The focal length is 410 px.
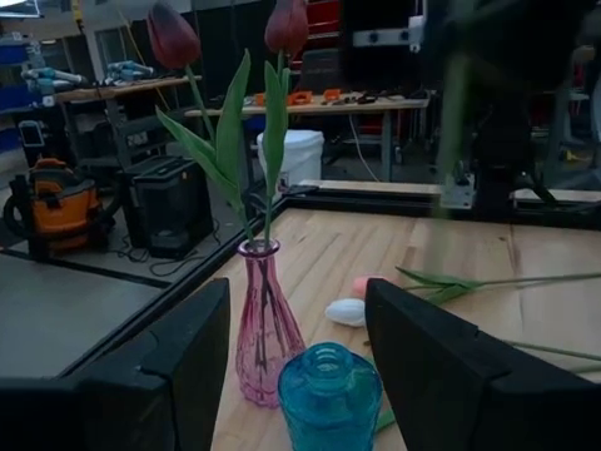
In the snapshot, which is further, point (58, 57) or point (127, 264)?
point (58, 57)

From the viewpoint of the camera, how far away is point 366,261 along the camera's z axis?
0.586m

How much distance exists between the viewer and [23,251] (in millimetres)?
2674

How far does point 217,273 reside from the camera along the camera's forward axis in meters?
0.586

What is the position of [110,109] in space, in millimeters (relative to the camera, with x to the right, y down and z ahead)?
(-1614, -986, 3322)

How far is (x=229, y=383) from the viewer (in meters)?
0.383

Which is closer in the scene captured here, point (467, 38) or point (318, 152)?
point (467, 38)

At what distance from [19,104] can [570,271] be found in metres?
4.810

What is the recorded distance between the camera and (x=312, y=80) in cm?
322.6

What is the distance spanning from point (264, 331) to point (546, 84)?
0.841 ft

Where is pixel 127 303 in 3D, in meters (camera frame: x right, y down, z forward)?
(-0.888, 0.401, 1.999)

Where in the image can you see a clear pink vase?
[266,332]

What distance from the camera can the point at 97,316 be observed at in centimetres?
190.5

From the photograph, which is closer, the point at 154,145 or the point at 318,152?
the point at 318,152

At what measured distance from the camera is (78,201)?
2.491 meters

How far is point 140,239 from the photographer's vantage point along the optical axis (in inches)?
101.67

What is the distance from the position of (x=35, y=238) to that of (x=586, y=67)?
3399 millimetres

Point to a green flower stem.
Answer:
(451, 113)

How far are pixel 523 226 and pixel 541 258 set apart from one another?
4.08 inches
